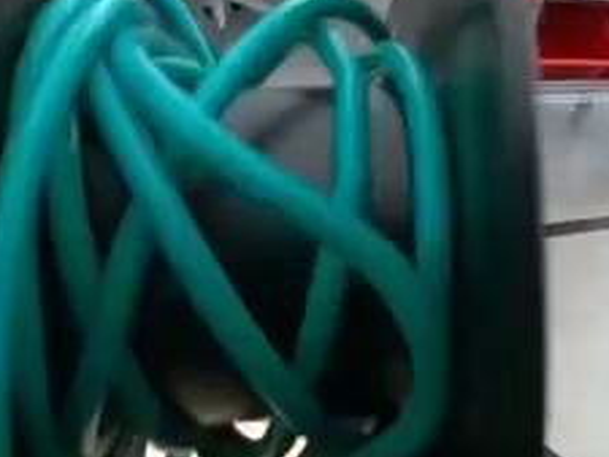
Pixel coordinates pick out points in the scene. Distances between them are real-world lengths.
Prompt: Next, the distance between point (255, 361) and point (228, 393). Reply in plain English.
Response: The segment joining point (255, 361) and point (228, 393) has a length of 1.3 centimeters.

Prompt: Is point (318, 406) less than 6 centimeters out from the lens?
Response: No

Prompt: Check: point (196, 263) nearer than 13 centimeters to camera?
Response: Yes

Prompt: Point (415, 282) — depth? Reply in plain English.
Response: From the lens, point (415, 282) is about 7.1 centimeters away.

Prompt: Depth estimate for point (255, 361), please. Reply in plain English.
Response: In camera coordinates, point (255, 361) has a depth of 7.8 centimeters.

Prompt: What is the depth value of point (179, 317)? Reply in plain English.
Response: Point (179, 317) sits 8.6 centimeters from the camera.

Prompt: how far away is point (96, 355) from the camera in this shot
Reply in plain English.
Response: The depth of point (96, 355) is 8.3 centimeters.

Prompt: I want to know how far point (228, 393) is from the camera. Reply in plain English.
Response: From the look of it, point (228, 393) is 9.0 centimeters from the camera.

